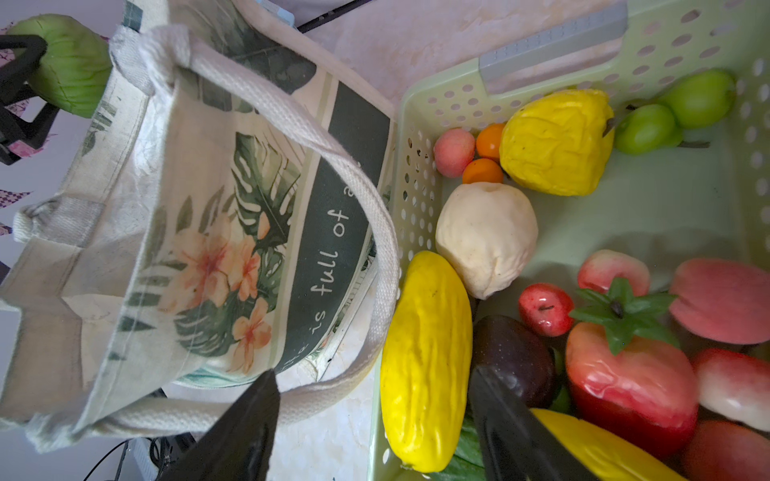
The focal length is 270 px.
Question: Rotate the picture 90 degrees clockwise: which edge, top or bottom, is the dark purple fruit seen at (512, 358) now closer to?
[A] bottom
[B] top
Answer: [A] bottom

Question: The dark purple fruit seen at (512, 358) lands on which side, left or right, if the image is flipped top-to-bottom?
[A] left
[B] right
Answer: [B] right

